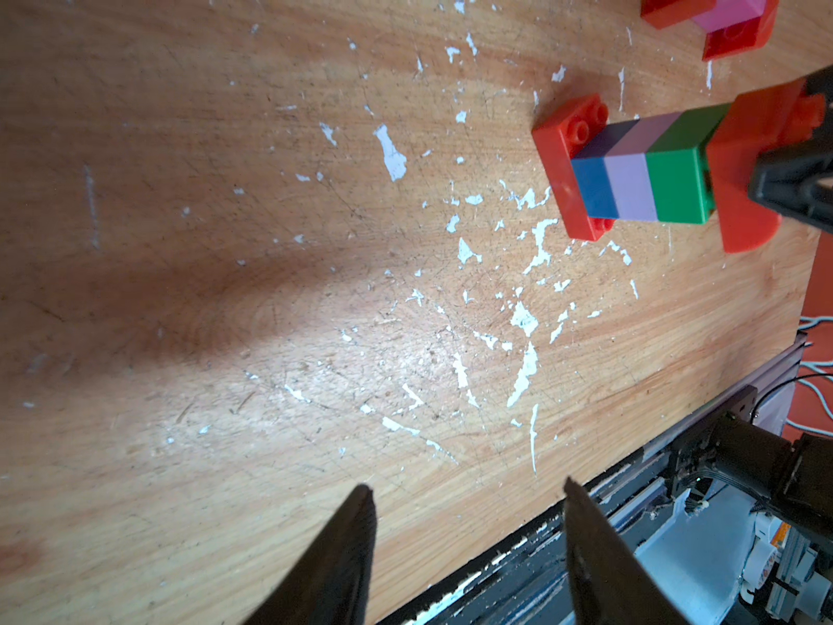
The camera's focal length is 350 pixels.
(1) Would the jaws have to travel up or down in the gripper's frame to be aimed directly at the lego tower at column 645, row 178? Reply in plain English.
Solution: Move the gripper up.
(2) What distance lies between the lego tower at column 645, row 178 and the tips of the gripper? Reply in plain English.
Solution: I estimate 13.7 centimetres.
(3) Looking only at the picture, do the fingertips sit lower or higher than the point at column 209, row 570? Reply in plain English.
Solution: In the picture, the fingertips appear higher than the point at column 209, row 570.
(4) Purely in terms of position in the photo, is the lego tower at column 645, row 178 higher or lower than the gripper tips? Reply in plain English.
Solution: The lego tower at column 645, row 178 is higher in the photo.
